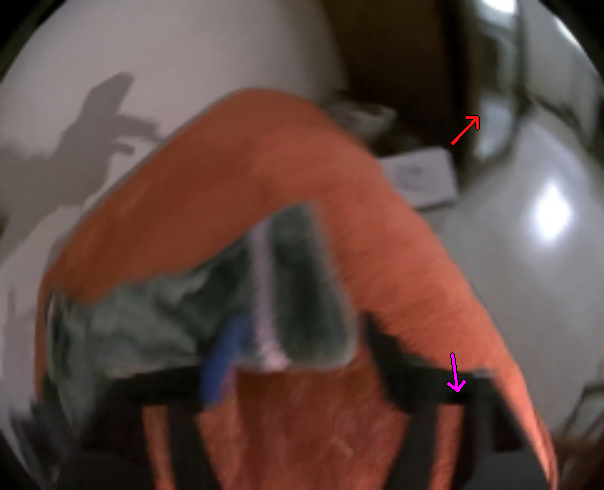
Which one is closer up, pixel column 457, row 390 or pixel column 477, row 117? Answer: pixel column 457, row 390
